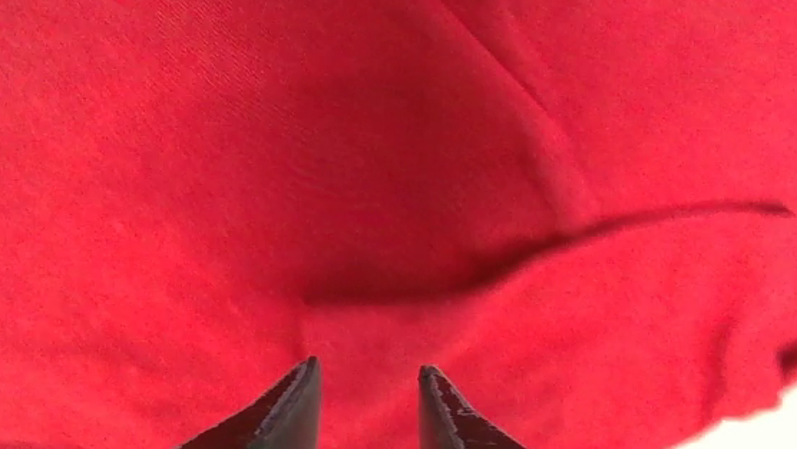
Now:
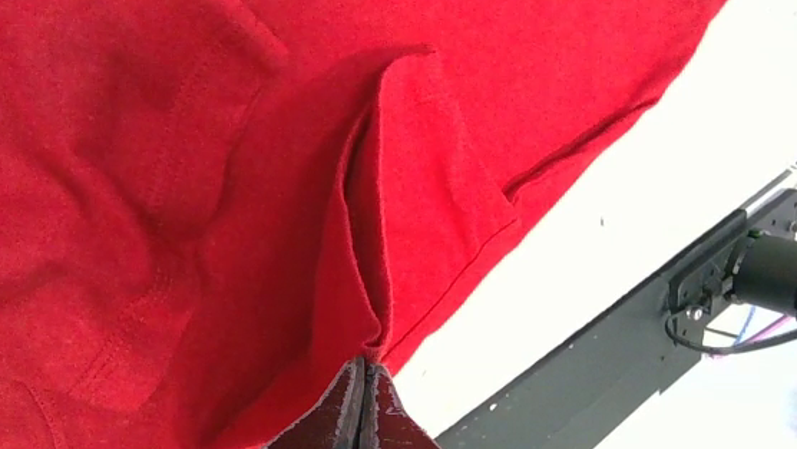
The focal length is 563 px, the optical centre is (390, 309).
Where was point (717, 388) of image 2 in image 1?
out of view
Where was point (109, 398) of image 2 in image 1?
out of view
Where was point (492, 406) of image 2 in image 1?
out of view
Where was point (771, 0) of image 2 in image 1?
out of view
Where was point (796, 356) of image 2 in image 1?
out of view
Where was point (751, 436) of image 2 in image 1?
out of view
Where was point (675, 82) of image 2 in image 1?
out of view
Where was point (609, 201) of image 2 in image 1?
out of view
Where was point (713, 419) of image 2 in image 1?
out of view
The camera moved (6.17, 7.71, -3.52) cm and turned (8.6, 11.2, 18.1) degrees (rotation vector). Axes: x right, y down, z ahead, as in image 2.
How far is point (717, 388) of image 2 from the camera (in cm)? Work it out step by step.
Match in image 1: out of view, so can't triangulate
Depth ≈ 58.5 cm
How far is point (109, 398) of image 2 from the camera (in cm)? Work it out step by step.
Match in image 1: out of view, so can't triangulate
Depth ≈ 22.3 cm
